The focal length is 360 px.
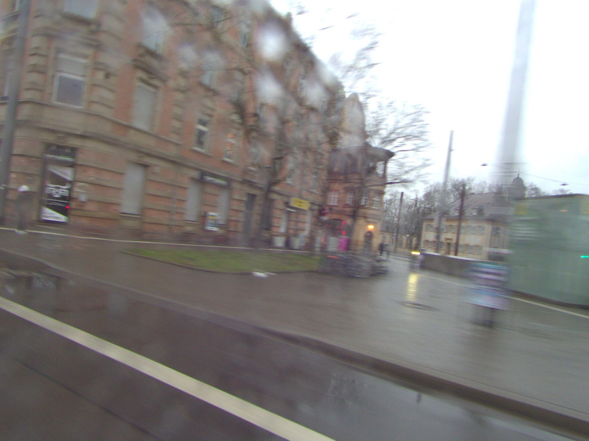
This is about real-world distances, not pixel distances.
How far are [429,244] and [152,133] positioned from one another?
213ft

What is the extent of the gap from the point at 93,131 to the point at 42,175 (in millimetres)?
2650

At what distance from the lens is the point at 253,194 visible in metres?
25.4

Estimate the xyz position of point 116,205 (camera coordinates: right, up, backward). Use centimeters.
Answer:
(-796, 65, -1636)

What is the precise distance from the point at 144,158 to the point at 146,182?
110 centimetres

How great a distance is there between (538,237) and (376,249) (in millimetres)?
29962

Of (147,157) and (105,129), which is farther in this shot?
(147,157)

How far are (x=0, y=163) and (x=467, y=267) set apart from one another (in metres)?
24.9

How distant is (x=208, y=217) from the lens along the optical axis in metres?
21.3

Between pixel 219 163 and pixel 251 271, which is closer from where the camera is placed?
pixel 251 271

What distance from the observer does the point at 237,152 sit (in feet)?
77.7

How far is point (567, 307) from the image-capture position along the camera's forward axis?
13373mm

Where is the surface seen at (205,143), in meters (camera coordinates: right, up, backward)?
(-5.24, 4.39, -21.56)

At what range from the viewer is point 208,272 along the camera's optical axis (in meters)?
10.1

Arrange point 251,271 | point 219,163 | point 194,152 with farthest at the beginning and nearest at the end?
point 219,163
point 194,152
point 251,271

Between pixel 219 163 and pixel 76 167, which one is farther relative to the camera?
pixel 219 163

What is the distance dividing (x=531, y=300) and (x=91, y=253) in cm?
1646

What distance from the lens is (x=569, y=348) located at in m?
6.24

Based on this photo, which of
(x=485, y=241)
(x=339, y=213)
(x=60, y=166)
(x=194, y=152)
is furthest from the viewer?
(x=485, y=241)

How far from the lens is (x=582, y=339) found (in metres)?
7.11

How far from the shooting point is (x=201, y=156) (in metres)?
20.9

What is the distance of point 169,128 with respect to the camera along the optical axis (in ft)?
60.8

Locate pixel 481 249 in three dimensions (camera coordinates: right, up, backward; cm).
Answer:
(3050, -458, -5880)
